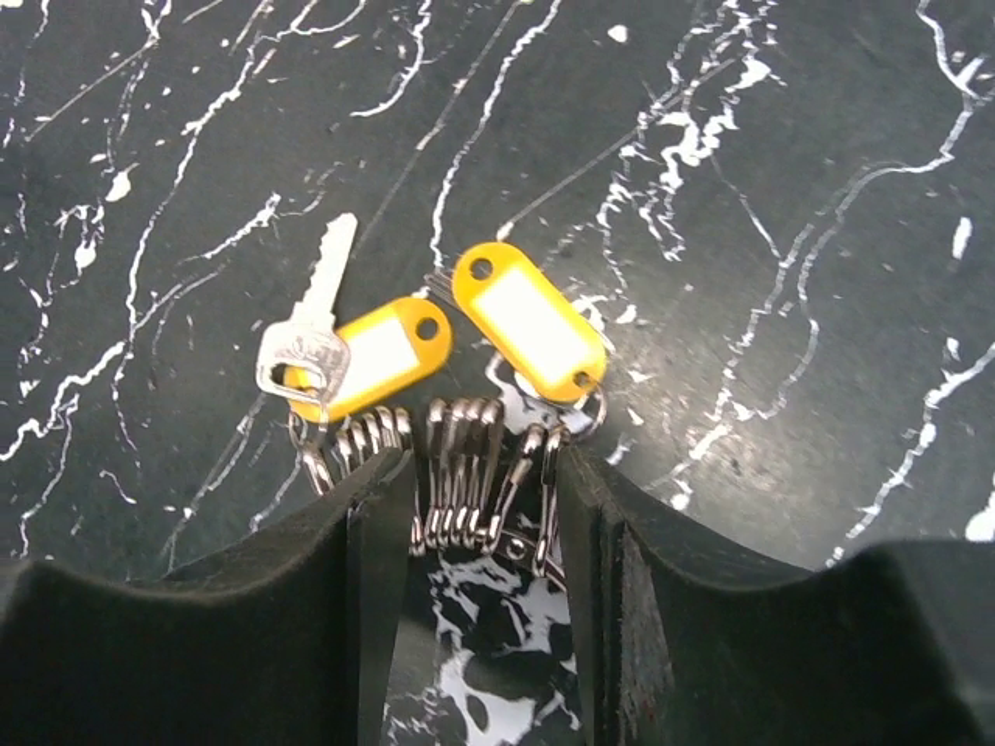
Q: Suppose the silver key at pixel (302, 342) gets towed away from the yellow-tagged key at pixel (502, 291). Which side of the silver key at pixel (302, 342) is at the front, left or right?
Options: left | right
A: left
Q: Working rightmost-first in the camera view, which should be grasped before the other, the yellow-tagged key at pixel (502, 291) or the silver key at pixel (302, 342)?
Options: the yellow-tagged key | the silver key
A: the yellow-tagged key
